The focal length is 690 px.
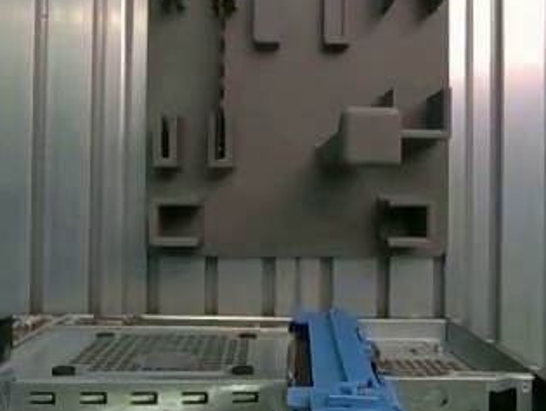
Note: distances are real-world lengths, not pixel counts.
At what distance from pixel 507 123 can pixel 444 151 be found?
0.169 ft

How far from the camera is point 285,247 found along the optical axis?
1.535 feet

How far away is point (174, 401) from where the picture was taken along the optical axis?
0.30 m

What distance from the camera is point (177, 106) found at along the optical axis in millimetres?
463

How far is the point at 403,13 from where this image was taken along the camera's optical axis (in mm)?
468

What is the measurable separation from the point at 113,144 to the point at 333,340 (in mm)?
295

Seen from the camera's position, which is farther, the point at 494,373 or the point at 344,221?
the point at 344,221

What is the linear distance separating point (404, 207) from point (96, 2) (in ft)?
0.82

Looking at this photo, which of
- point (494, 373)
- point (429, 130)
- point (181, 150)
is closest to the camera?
point (494, 373)

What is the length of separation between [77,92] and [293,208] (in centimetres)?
16.7

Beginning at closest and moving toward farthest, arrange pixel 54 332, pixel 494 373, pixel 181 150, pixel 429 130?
pixel 494 373 < pixel 54 332 < pixel 429 130 < pixel 181 150

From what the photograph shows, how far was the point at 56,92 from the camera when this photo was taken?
47.1cm

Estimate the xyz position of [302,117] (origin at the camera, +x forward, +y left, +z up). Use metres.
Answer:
(0.465, -0.020, 0.060)

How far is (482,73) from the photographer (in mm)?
478

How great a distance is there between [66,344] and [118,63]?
0.648 ft

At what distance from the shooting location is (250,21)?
18.21 inches

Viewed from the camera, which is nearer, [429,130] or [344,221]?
[429,130]

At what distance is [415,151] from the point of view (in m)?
0.47

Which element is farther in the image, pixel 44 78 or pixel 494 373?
pixel 44 78

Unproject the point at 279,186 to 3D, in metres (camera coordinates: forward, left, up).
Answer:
(0.466, -0.005, 0.013)

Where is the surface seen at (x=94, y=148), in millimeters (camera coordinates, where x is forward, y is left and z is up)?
(471, 121, 39)

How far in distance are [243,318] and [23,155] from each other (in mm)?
185

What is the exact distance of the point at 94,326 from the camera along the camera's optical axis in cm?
41.9
